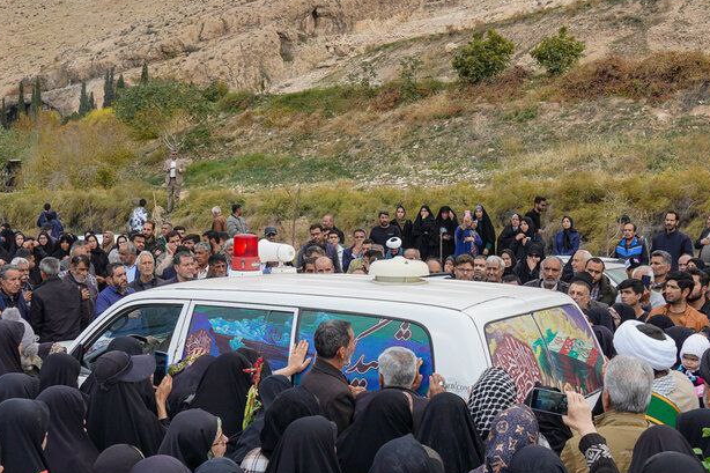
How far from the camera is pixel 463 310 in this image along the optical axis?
4639 mm

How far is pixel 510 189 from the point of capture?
65.6ft

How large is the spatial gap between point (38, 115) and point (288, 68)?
17178mm

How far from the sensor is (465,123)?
34596 millimetres

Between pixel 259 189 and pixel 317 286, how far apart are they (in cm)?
2617

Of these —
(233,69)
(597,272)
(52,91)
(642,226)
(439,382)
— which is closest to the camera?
(439,382)

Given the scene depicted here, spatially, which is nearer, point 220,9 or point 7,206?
point 7,206

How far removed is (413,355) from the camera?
4487mm

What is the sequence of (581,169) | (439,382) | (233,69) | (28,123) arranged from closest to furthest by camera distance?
(439,382)
(581,169)
(28,123)
(233,69)

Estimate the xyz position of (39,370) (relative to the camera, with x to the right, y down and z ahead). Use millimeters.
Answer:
(-2016, 857, 5869)

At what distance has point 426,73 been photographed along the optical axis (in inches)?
1712

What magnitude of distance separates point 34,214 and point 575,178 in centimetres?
1846

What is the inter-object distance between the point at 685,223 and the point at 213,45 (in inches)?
2172

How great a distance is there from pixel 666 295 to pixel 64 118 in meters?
55.2

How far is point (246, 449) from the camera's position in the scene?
175 inches

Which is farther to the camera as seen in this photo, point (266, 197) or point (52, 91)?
point (52, 91)

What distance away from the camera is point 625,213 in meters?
17.3

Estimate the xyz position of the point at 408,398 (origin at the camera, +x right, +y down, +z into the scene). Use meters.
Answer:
(0.24, 0.73, 4.17)

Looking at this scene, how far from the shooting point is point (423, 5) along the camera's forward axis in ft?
220

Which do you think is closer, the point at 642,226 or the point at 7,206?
the point at 642,226

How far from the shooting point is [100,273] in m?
12.3

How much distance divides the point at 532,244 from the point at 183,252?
5.35m

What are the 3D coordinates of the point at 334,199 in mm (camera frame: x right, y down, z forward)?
(-520, -915, 23553)
